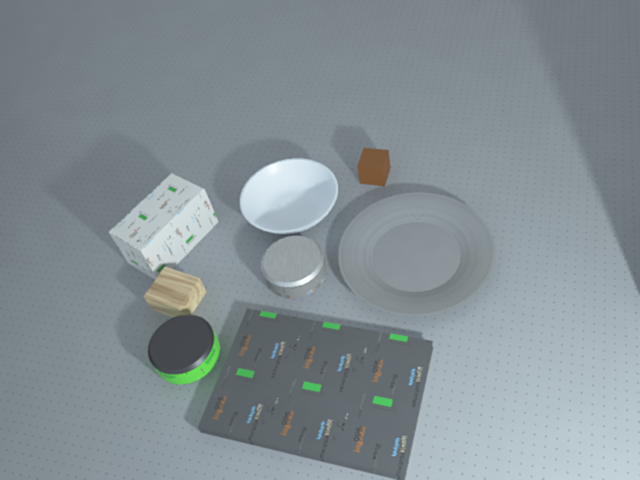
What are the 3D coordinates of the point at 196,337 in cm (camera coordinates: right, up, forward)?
(-15.3, -12.1, 82.3)

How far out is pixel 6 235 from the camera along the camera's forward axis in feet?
3.411

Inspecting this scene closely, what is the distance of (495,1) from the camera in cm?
122.7

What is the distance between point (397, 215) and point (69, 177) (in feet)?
1.824

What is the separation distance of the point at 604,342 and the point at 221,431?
1.491 ft

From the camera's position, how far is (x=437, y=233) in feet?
2.970

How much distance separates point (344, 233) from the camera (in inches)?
36.01

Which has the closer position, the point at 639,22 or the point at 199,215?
the point at 199,215

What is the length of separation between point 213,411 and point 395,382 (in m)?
0.215

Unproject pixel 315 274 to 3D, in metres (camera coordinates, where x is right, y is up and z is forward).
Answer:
(-0.006, -0.045, 0.859)

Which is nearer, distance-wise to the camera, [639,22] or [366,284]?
[366,284]

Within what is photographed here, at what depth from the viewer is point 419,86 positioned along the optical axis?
1110 millimetres

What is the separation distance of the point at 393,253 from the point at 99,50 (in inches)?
31.50

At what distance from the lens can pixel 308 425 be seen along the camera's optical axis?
2.459 feet

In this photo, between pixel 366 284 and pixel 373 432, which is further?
pixel 366 284

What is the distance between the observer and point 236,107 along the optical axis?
1.150 m

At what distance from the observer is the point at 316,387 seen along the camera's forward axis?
0.777m
